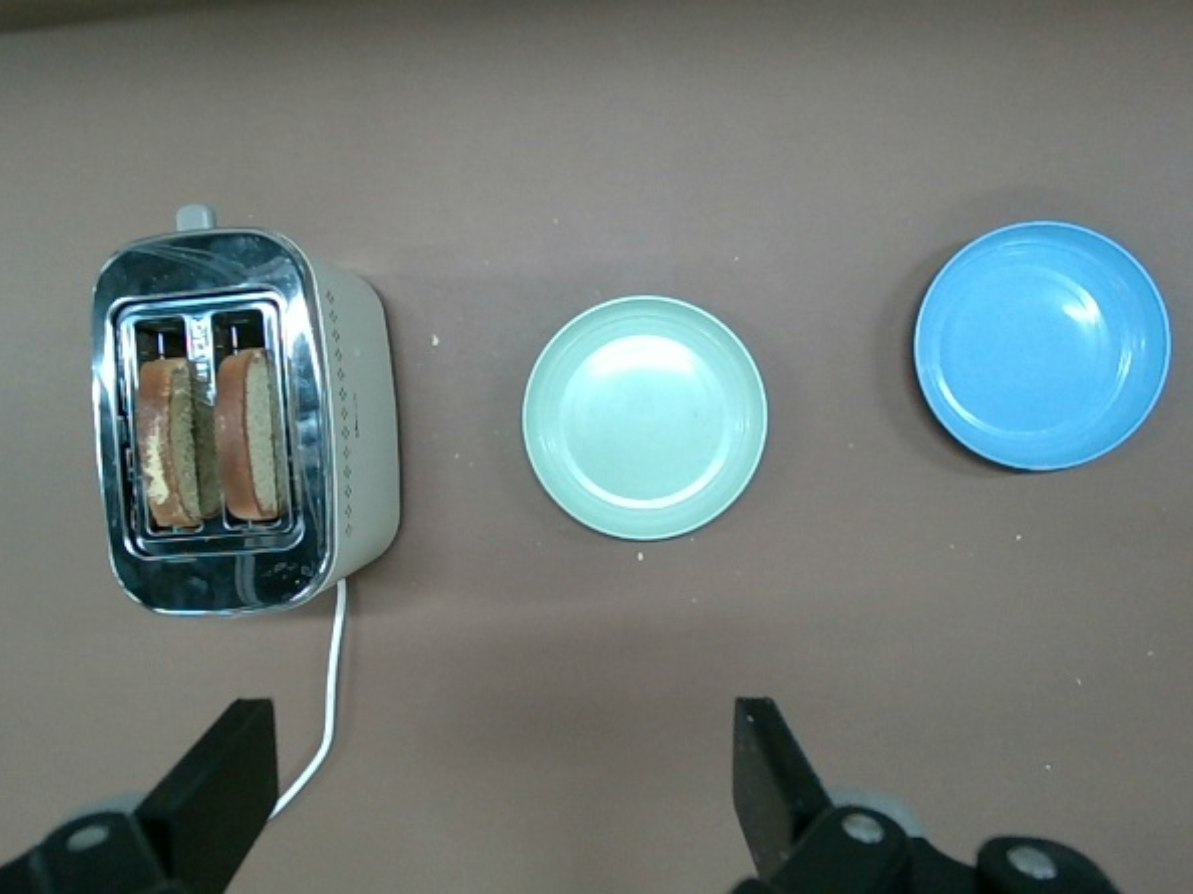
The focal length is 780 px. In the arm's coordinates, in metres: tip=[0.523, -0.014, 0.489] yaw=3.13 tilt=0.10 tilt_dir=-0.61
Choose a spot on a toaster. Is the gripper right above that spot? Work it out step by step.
Toaster: at (203, 292)
Where the gripper would land: (594, 476)
Error right in the picture ~ -0.239 m
Error up in the picture ~ 0.136 m
Picture right, in the arm's axes = (cos(yaw), sin(yaw)) = (cos(3.13), sin(3.13)) = (-1.000, 0.012)
Picture up, in the arm's axes = (-sin(yaw), cos(yaw)) = (-0.012, -1.000)
Move = error right * picture right + error up * picture up = -0.239 * (-1.000, 0.012) + 0.136 * (-0.012, -1.000) = (0.237, -0.139) m
Target = tip + move = (0.523, -0.014) + (0.237, -0.139) = (0.760, -0.153) m
Length of the move = sqrt(0.237**2 + (-0.139)**2) = 0.275 m
Lined up (within 0.02 m)? 0.275 >= 0.02, so no
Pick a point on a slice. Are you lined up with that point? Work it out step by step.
Slice: at (244, 380)
Where the gripper would land: (594, 476)
Error right in the picture ~ -0.198 m
Error up in the picture ~ 0.079 m
Picture right, in the arm's axes = (cos(yaw), sin(yaw)) = (cos(3.13), sin(3.13)) = (-1.000, 0.012)
Picture up, in the arm's axes = (-sin(yaw), cos(yaw)) = (-0.012, -1.000)
Move = error right * picture right + error up * picture up = -0.198 * (-1.000, 0.012) + 0.079 * (-0.012, -1.000) = (0.197, -0.081) m
Target = tip + move = (0.523, -0.014) + (0.197, -0.081) = (0.720, -0.095) m
Length of the move = sqrt(0.197**2 + (-0.081)**2) = 0.213 m
Lined up (within 0.02 m)? 0.213 >= 0.02, so no
